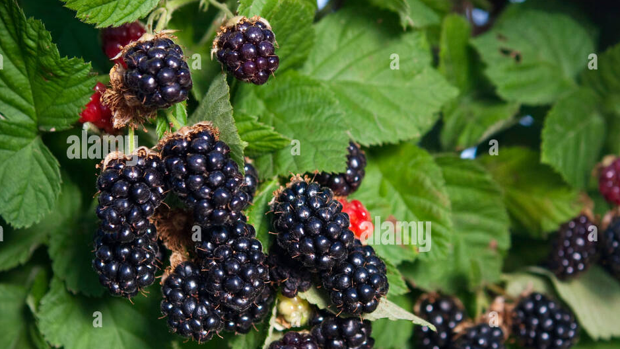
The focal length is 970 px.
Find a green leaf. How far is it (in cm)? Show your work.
Position in the image: (377, 78)
Edge pixels: (318, 21), (430, 126)
Span in the image = sqrt((430 - 318)^2 + (126 - 21)^2) = 154 px
Actual span: about 4.4 cm
Depth = focal length * actual span / span in the image = 970 * 4.4 / 154 = 27.7 cm
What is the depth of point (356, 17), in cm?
27.8
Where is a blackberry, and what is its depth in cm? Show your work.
Position in the image: (205, 176)
Edge pixels: (178, 132), (232, 221)
Span in the image = sqrt((232 - 178)^2 + (221 - 132)^2) = 104 px
Actual span: about 2.3 cm
Depth = focal length * actual span / span in the image = 970 * 2.3 / 104 = 21.5 cm
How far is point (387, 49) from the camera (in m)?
0.279
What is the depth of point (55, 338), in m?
0.255
